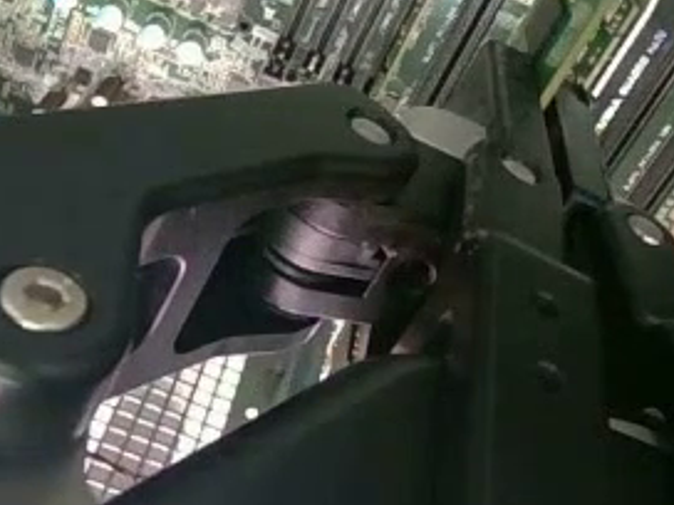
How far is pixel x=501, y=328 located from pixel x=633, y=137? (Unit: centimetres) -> 24 cm
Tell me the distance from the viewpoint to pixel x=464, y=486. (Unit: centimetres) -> 7 cm
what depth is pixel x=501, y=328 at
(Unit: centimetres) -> 9 cm
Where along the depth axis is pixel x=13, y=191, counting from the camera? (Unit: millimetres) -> 85 mm
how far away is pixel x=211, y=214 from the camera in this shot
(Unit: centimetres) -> 10 cm
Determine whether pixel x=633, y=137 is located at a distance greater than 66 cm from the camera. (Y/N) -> N
